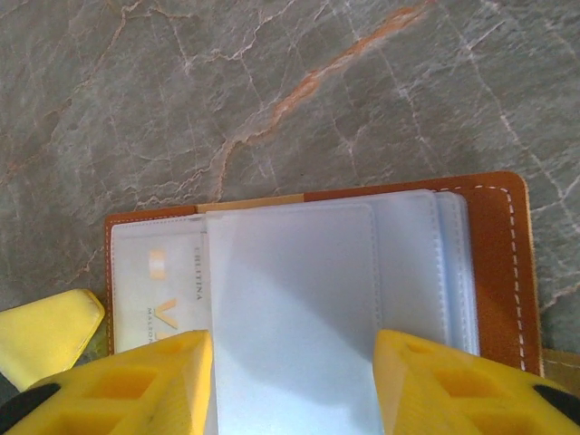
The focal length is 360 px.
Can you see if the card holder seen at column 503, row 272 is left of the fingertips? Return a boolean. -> False
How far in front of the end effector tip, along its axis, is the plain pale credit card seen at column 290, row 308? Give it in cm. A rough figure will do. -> 1 cm.
